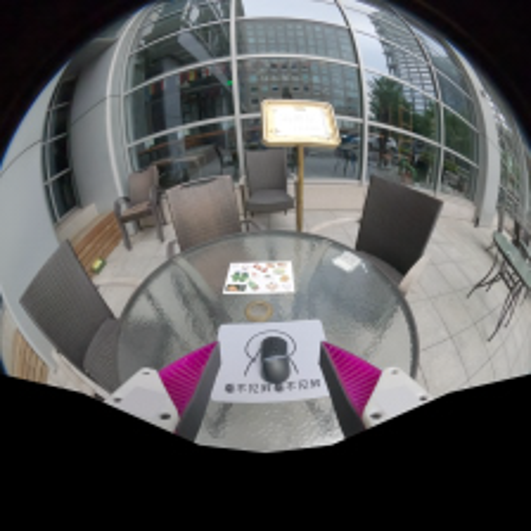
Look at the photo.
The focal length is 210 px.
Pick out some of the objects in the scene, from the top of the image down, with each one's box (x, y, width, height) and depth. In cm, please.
gold sign stand: [261, 100, 80, 132], 94.5 cm
brown wicker chair: [244, 149, 50, 64], 241.7 cm
brown wicker chair: [114, 166, 50, 83], 255.9 cm
brown wicker chair: [166, 175, 92, 83], 141.9 cm
brown wicker chair: [356, 175, 87, 119], 106.0 cm
wooden bench: [71, 213, 50, 64], 220.9 cm
sticker sheet: [223, 261, 71, 33], 67.7 cm
tape roll: [244, 301, 29, 21], 55.9 cm
white printed paper: [211, 320, 119, 83], 40.0 cm
black computer mouse: [261, 337, 28, 47], 41.4 cm

